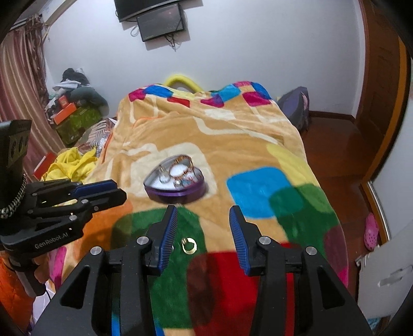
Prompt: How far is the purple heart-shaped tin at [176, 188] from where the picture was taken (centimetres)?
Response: about 23.4 centimetres

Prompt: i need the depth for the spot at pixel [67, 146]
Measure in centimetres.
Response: about 140.3 centimetres

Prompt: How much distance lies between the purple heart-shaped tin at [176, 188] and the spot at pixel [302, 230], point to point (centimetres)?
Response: about 19.2 centimetres

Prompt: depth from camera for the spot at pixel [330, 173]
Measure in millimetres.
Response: about 888 millimetres

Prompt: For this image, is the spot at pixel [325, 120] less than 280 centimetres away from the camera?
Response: yes

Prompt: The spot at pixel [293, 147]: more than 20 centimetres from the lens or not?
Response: yes

